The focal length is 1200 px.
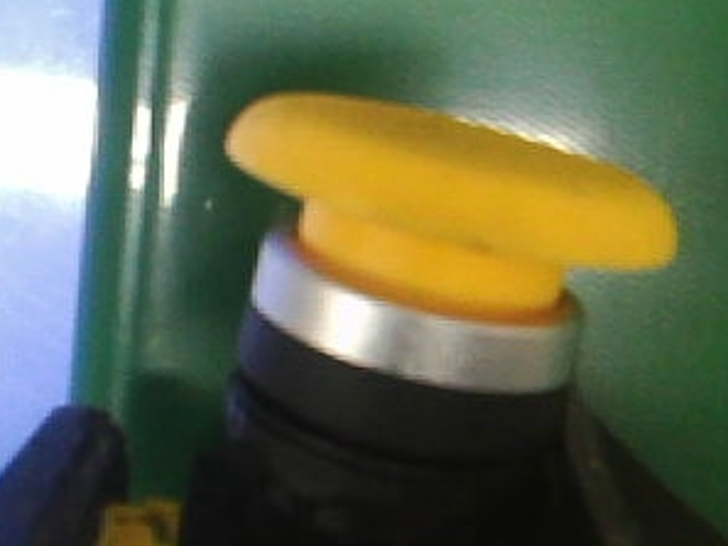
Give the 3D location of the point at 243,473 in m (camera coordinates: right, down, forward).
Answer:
(-0.011, 0.018, 0.106)

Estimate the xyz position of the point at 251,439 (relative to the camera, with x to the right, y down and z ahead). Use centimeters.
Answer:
(-1.0, 1.5, 10.6)

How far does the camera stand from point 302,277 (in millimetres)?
106

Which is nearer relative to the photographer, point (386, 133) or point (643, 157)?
point (386, 133)

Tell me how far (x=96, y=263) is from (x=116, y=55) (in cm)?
2.5

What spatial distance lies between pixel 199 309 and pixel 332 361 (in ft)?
0.130

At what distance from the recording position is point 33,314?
20.4 centimetres

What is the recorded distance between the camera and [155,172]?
13.8 cm

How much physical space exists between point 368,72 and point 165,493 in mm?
55

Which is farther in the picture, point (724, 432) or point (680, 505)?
point (724, 432)

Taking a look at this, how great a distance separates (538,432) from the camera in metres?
0.109

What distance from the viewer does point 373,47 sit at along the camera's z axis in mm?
137

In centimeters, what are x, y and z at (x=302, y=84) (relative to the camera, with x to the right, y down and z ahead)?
(-0.7, -2.2, 13.7)

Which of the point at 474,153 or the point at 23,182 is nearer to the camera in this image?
the point at 474,153

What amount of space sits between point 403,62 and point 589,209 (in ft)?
0.133

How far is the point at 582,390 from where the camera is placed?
14.2 centimetres

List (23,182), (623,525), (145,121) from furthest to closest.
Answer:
(23,182)
(145,121)
(623,525)

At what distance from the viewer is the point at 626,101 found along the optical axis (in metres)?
0.139

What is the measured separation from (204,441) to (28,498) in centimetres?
4.0

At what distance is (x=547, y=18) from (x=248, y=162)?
0.150 feet

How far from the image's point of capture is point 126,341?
0.460ft

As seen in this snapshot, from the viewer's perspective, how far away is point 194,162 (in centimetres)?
13.8

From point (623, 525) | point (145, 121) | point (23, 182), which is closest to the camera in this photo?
point (623, 525)
